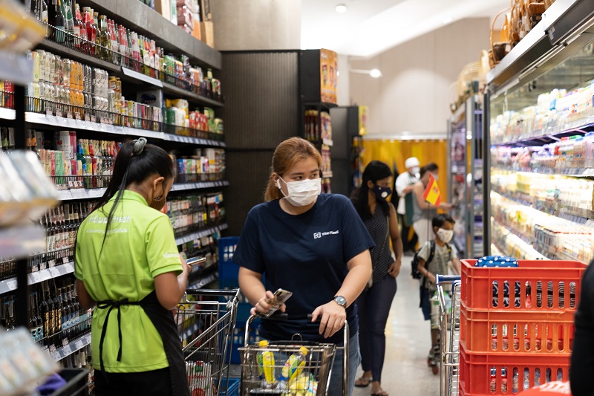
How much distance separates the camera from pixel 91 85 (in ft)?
14.4

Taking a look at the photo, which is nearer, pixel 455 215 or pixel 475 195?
pixel 475 195

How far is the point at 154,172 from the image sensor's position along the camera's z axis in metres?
2.70

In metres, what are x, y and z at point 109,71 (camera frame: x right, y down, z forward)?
(-1.31, -0.88, 4.98)

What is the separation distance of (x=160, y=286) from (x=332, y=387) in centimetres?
82

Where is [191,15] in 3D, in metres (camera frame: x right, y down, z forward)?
(-1.04, -1.80, 7.02)

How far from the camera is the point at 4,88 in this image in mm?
3334

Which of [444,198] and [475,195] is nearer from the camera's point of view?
[475,195]

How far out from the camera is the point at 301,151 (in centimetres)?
299

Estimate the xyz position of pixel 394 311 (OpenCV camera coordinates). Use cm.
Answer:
(124, 144, 906)

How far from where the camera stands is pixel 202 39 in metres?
7.53

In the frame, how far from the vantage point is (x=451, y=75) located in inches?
691

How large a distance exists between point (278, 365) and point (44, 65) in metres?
2.17

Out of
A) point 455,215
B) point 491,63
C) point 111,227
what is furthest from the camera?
point 455,215

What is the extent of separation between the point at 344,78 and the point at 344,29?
2.71 meters

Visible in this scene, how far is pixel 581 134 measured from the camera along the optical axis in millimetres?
5121

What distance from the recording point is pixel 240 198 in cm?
772

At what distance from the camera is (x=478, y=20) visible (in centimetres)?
1742

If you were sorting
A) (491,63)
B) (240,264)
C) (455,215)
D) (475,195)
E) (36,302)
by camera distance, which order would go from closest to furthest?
(240,264), (36,302), (491,63), (475,195), (455,215)

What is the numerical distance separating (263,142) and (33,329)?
432 cm

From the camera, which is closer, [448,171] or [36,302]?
[36,302]

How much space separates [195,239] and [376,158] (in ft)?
32.1

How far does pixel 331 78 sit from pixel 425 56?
10.7 meters
